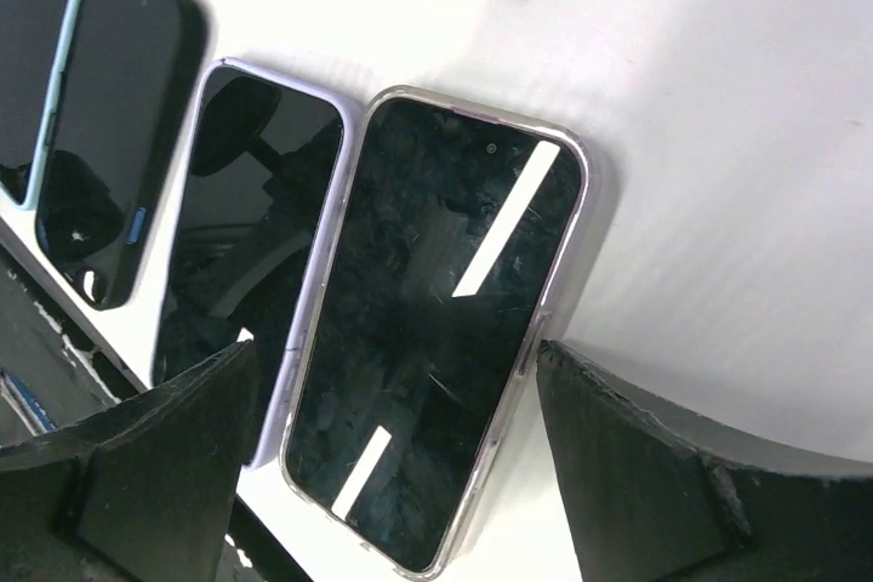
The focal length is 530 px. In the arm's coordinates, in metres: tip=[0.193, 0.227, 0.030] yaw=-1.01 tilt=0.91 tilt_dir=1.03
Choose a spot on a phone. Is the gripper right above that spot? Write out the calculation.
Phone: pixel (471, 176)
Going straight down, the gripper lands at: (422, 342)
Error right in the picture ~ 0.017 m
Error up in the picture ~ 0.050 m
Picture right, in the arm's axes = (cos(yaw), sin(yaw)) = (cos(-1.01), sin(-1.01)) = (0.532, -0.847)
Picture up, in the arm's axes = (-sin(yaw), cos(yaw)) = (0.847, 0.532)
Move = error right * picture right + error up * picture up = 0.017 * (0.532, -0.847) + 0.050 * (0.847, 0.532) = (0.051, 0.012) m
Target = tip + move = (0.193, 0.227) + (0.051, 0.012) = (0.244, 0.239) m
Length of the move = sqrt(0.051**2 + 0.012**2) = 0.052 m
Lined up (within 0.02 m)? 0.052 >= 0.02, so no
